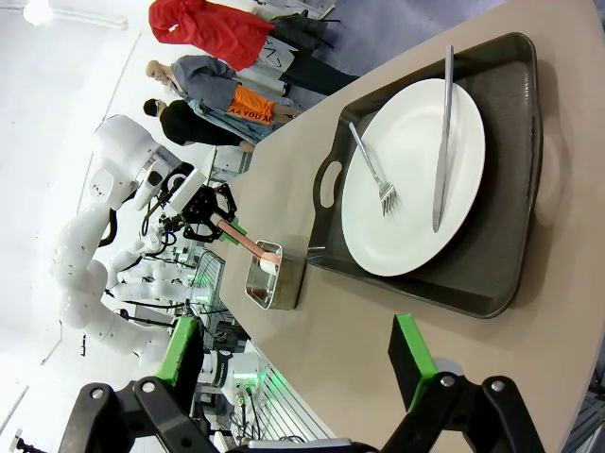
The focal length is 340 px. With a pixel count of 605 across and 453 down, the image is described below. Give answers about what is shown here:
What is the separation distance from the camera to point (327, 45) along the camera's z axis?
3108 millimetres

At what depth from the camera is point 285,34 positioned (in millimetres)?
2842

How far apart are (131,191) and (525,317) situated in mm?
645

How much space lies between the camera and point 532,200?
0.25m

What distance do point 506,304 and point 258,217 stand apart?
0.82 meters

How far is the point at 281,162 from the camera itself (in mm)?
928

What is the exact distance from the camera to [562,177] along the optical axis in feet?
0.78

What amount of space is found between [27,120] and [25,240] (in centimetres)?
165.1

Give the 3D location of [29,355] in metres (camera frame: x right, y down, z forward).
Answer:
(-3.503, 1.575, 3.170)

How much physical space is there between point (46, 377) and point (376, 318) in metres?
4.31

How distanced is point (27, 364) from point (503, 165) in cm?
481.1

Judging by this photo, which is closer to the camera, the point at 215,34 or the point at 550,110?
the point at 550,110

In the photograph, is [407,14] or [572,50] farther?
[407,14]

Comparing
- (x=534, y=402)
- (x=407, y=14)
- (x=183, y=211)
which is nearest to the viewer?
(x=534, y=402)

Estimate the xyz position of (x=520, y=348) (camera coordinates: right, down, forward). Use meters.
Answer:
(0.186, 0.100, 0.241)

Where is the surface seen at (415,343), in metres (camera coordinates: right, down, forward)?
(0.041, 0.041, 0.117)

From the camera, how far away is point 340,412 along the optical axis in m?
0.43

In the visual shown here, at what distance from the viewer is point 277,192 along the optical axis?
90.1cm

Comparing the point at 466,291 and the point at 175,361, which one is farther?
the point at 466,291

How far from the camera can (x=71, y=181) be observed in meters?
3.87

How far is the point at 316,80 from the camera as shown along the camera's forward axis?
84.33 inches

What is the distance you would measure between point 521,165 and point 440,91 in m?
0.15

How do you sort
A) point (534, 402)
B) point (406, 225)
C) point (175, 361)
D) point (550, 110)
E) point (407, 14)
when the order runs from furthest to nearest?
point (407, 14)
point (406, 225)
point (550, 110)
point (534, 402)
point (175, 361)
